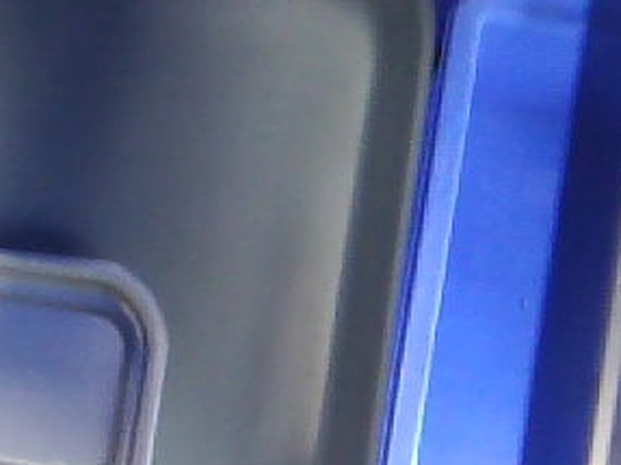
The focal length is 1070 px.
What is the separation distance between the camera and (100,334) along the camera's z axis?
0.768 ft

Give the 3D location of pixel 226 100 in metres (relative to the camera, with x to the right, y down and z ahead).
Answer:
(-0.019, -0.030, 0.248)

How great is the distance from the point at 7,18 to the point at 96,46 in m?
0.021

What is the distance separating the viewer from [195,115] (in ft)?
0.809

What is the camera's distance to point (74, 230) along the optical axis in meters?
0.239

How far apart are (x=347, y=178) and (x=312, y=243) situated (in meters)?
0.018

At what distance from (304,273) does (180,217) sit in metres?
0.031

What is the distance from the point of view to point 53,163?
0.240m

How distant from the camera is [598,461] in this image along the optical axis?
0.765 ft

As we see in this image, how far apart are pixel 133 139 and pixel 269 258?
0.137ft

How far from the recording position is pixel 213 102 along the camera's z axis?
0.812ft

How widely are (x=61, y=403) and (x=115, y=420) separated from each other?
0.042ft

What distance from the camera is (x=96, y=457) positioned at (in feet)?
0.759

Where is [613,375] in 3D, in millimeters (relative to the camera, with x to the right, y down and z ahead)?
(64, 31, 235)

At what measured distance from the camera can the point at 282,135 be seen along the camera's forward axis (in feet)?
0.819

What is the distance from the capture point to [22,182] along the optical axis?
0.239 meters

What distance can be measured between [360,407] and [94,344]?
0.203 feet

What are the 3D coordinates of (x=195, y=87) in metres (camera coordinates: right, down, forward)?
(-0.026, -0.033, 0.247)
